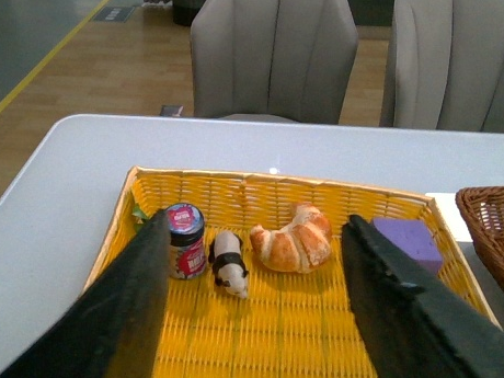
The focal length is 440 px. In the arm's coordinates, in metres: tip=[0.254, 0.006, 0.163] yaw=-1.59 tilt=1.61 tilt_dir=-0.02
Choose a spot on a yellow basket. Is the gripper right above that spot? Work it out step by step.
Yellow basket: pixel (301, 348)
Where the gripper would land: below the image
Gap right in the image ≈ 0.088 m
Gap up in the image ≈ 0.199 m
Image right, in the arm's axes = (cos(yaw), sin(yaw)) = (cos(-1.59), sin(-1.59)) = (-0.019, -1.000)
Image up, in the arm's axes = (-sin(yaw), cos(yaw)) = (1.000, -0.019)
Move = gap right * image right + gap up * image up = 0.088 * (-0.019, -1.000) + 0.199 * (1.000, -0.019) = (0.197, -0.092) m
Target = tip + move = (0.254, 0.006) + (0.197, -0.092) = (0.451, -0.086) m
Length of the move = sqrt(0.197^2 + (-0.092)^2) = 0.217 m
Lined up (within 0.02 m)? 0.217 >= 0.02, so no
